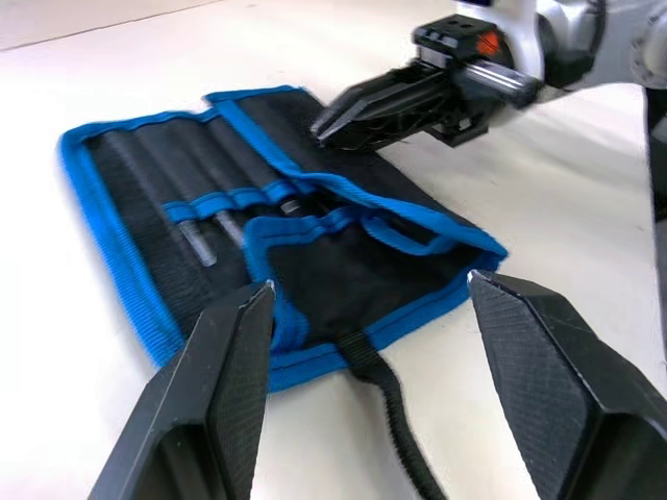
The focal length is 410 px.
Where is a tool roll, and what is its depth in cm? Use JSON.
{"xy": [206, 203], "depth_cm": 17.8}
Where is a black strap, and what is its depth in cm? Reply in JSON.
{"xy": [362, 356], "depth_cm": 14.7}
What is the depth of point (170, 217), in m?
0.17
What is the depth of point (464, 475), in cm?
12.5
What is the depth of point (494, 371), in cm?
9.1
